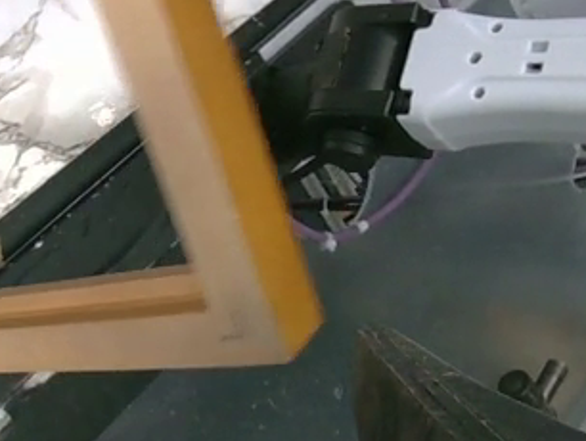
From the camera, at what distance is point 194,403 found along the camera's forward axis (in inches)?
20.09

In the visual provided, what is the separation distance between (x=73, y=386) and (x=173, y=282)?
0.998 feet

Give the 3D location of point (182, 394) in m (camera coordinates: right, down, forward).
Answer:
(-0.076, 0.119, 0.505)

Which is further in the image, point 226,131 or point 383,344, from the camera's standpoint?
point 226,131

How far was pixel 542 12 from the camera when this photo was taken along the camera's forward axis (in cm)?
72.2

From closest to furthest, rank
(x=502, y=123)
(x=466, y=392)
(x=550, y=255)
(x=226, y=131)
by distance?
(x=466, y=392) → (x=226, y=131) → (x=502, y=123) → (x=550, y=255)

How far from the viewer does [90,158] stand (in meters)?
0.465

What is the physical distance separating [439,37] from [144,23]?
0.934 ft

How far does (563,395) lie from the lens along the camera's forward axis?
75.8 centimetres

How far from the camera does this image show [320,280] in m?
0.573

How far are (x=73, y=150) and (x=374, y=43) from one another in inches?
7.42

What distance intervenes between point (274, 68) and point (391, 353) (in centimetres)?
42.2

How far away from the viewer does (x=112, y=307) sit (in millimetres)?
192

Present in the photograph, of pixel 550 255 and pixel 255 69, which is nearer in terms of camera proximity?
pixel 255 69

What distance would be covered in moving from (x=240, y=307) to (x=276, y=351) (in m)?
0.013

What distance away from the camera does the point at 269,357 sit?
6.61 inches

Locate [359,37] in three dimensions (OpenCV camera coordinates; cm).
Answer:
(3.5, -10.1, 43.0)

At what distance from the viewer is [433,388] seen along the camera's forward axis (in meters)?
0.109

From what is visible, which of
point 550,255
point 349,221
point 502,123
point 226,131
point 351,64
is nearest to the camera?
point 226,131

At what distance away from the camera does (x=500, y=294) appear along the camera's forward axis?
698 mm

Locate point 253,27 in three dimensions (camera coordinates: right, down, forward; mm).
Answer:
(-29, -134, 531)

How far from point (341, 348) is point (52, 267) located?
0.242 meters

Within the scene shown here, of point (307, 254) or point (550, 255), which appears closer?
point (307, 254)
